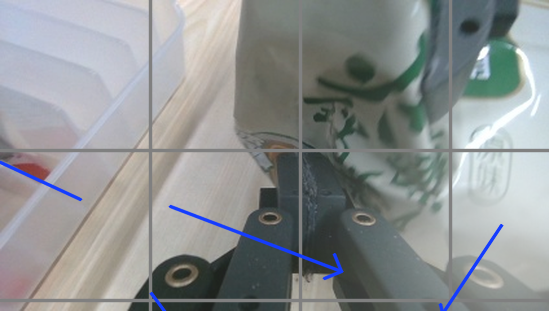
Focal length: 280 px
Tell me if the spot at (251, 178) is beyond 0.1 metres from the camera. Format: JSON {"estimate": true}
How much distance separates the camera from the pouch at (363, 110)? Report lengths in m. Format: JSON {"estimate_m": 0.08}
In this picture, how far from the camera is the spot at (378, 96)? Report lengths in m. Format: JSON {"estimate_m": 0.07}
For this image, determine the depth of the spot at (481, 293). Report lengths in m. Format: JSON {"estimate_m": 0.05}
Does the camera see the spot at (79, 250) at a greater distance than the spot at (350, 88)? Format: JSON {"estimate": true}
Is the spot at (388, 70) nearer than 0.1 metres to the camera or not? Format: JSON {"estimate": true}
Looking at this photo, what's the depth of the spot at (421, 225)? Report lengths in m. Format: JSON {"estimate_m": 0.08}
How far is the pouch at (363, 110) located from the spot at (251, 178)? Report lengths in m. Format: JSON {"estimate_m": 0.12}
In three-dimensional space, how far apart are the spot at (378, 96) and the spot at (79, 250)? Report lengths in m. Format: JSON {"estimate_m": 0.17}
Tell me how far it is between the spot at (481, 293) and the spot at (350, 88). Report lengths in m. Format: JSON {"estimate_m": 0.05}
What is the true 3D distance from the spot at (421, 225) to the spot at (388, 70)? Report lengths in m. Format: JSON {"estimate_m": 0.05}
